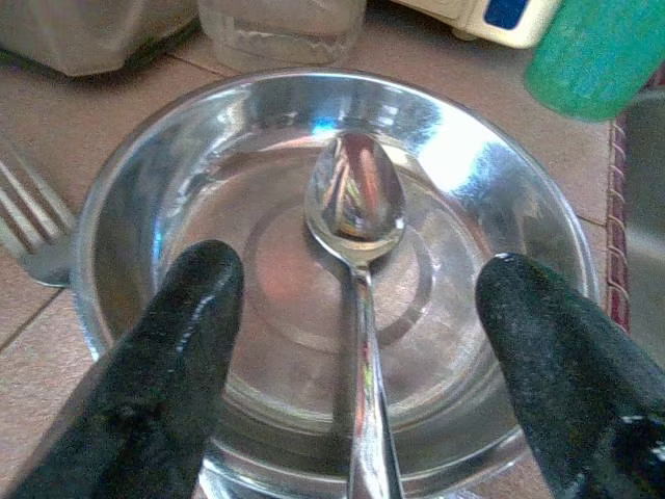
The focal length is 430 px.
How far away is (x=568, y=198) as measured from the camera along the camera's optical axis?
0.209 m

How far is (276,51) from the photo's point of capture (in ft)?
0.731

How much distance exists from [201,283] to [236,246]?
0.080 m

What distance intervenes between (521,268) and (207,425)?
7.1 centimetres

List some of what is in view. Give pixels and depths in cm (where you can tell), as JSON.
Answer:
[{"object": "fork", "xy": [31, 235], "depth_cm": 15.7}, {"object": "shallow steel dish", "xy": [135, 198], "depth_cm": 14.5}, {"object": "glass jar", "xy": [280, 27]}, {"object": "spoon", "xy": [355, 209], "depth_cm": 15.9}]

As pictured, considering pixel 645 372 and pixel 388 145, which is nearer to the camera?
pixel 645 372

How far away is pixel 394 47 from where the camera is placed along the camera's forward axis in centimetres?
25.3

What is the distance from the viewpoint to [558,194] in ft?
0.529

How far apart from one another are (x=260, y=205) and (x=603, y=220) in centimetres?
16.7

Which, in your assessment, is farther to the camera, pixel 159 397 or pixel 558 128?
pixel 558 128

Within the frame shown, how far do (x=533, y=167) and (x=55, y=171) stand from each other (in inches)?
7.85

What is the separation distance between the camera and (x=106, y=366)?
62 millimetres

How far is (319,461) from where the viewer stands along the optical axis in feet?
0.366

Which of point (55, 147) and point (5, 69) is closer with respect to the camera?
point (55, 147)

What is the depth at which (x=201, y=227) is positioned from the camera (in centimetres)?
16.2

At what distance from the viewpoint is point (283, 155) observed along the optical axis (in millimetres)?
187

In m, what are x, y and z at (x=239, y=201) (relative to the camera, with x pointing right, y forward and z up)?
(-0.039, 0.172, 0.020)

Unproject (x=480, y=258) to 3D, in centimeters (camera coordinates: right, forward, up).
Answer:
(5.9, 17.0, -0.3)
